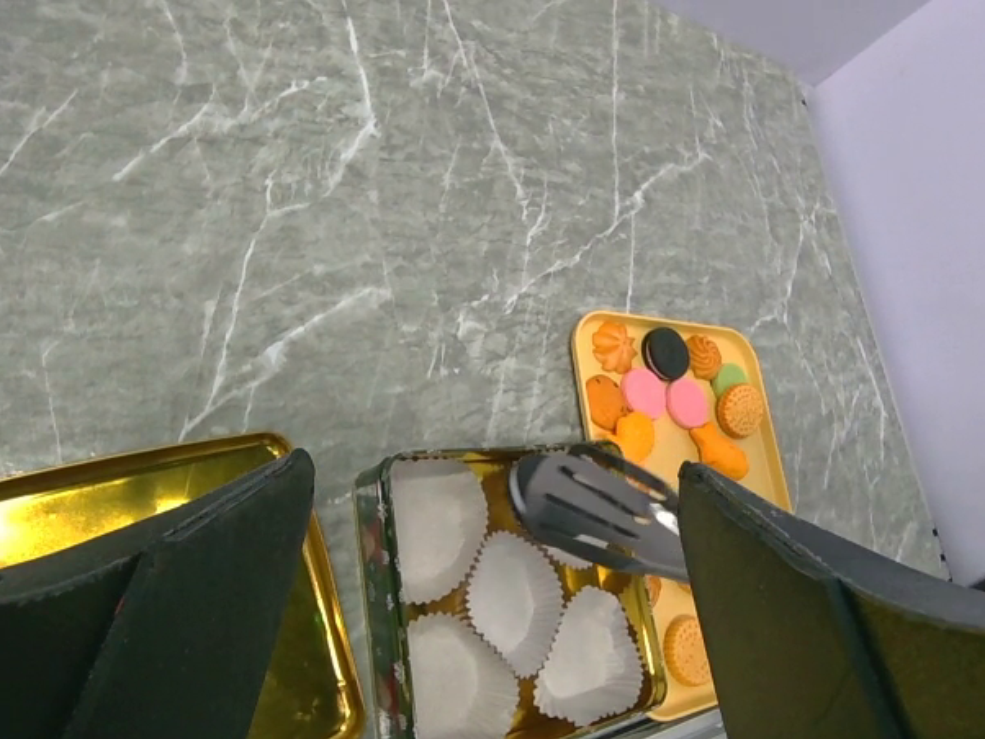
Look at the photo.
Under 10 centimeters from my fingertips to the gold tin at pixel <308, 720>? Return JSON. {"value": false}
Am I to the right of the black cookie at pixel <663, 350>, meaning I should slide left? Return JSON. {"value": false}
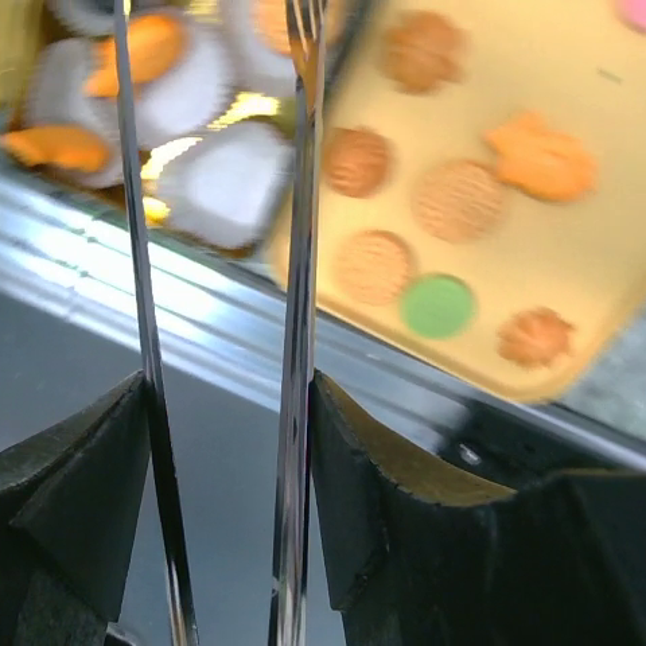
Under 8.9 centimeters from my fingertips to the orange cookie at pixel <374, 269>? Return JSON. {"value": false}
Am I to the right of the golden-brown cookie at pixel <536, 337>, meaning I should slide left? Return JSON. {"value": false}
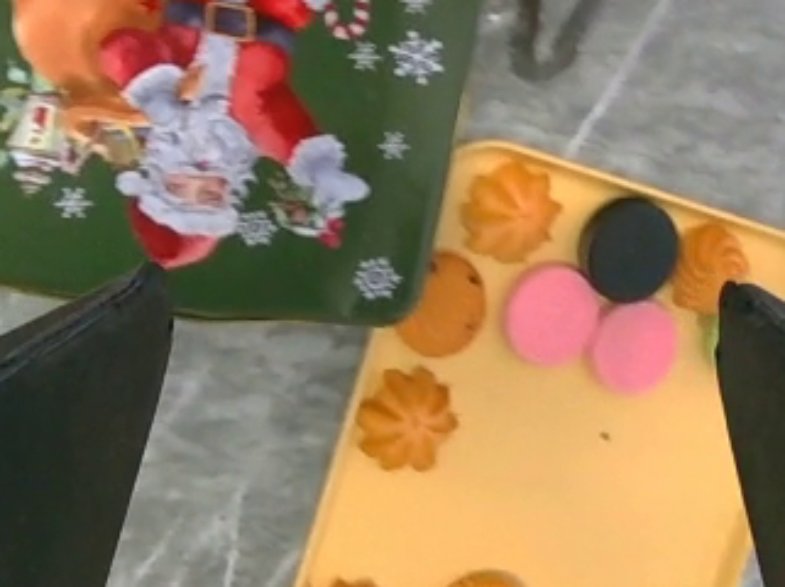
Under 16 centimeters from my fingertips to the black cookie at pixel <632, 238>? Return JSON. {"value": false}
Am I to the right of the yellow tray at pixel <593, 495>, meaning I should slide left? Return JSON. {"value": false}
